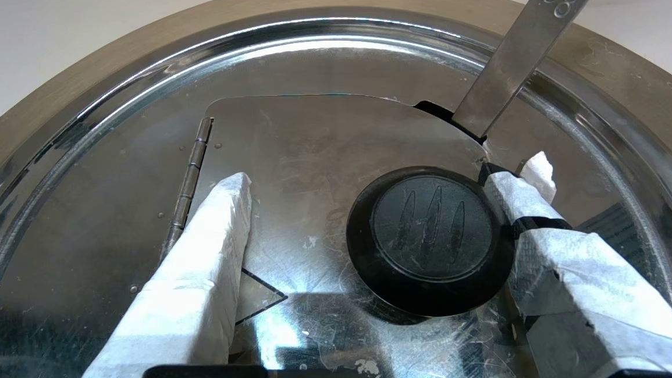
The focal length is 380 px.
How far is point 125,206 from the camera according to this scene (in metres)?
0.13

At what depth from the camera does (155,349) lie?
0.216ft

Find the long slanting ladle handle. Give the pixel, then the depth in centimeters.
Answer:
(515, 52), 12.1 centimeters

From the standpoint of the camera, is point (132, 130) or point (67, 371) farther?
point (132, 130)

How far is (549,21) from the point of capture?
0.367 feet

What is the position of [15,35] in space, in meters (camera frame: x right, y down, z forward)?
(-0.164, -0.078, 0.192)

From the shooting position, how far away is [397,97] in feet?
0.48

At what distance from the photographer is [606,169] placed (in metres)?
0.13

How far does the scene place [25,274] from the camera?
11.7cm

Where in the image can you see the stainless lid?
[323,139]

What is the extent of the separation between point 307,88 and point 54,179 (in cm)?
9.8

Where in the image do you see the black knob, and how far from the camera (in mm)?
[430, 232], 93 mm

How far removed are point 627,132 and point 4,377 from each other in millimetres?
205

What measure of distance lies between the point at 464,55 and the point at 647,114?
2.70 inches

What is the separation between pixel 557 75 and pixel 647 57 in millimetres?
46

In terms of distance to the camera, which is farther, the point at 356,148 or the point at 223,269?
the point at 356,148

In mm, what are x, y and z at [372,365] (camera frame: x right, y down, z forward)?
(10, 46, 97)

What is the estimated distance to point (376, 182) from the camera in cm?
10.4

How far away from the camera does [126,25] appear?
0.633 feet

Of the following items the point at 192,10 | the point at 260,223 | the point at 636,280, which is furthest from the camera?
the point at 192,10
